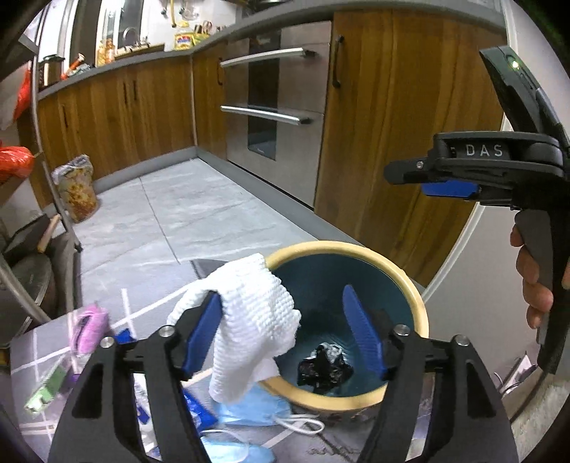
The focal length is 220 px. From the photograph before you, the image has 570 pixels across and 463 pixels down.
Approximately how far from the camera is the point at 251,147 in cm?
85.3

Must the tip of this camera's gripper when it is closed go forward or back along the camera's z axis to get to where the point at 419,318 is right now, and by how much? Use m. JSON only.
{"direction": "forward", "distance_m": 0.110}

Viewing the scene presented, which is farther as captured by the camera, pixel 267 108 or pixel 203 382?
pixel 267 108

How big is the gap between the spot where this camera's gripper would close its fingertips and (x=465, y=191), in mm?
180

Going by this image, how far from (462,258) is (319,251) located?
0.265m

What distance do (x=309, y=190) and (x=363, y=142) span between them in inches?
10.32

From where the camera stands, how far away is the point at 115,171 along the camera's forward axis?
1038 millimetres

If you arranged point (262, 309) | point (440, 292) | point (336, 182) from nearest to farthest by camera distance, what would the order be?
point (262, 309), point (440, 292), point (336, 182)

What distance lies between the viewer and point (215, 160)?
119.3cm

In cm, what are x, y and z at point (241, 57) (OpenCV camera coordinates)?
(-14.9, -64.1, 59.9)

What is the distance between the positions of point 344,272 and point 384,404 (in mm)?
333

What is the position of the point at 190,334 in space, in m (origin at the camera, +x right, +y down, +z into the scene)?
(-0.036, 0.039, 0.073)

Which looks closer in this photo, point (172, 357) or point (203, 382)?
point (172, 357)

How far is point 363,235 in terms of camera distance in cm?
59.4

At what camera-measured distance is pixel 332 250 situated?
35.1 centimetres

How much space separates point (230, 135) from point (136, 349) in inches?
40.59

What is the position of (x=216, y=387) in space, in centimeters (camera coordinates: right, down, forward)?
(-5.0, 11.5, 12.8)

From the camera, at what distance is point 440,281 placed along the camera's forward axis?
1.106 feet

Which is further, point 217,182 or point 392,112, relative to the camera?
point 217,182

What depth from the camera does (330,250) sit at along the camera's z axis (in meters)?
0.352

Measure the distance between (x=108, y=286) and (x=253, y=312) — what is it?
0.696 m

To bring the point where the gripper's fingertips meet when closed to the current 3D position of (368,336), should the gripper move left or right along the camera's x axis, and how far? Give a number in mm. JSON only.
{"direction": "right", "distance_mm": 36}

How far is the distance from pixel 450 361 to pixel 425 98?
18.41 inches

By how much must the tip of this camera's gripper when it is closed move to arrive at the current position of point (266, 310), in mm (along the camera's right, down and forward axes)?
(-11, 16, 8)

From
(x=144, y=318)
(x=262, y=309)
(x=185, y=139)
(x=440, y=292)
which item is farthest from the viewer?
(x=185, y=139)

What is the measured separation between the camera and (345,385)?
1.194 feet

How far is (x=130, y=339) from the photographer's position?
0.679ft
